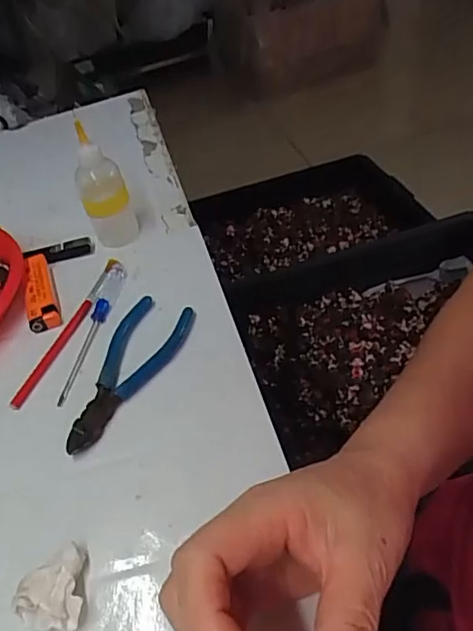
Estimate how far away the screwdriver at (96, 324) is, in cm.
41.0
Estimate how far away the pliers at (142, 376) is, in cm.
37.5
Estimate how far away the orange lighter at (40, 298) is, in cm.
44.8
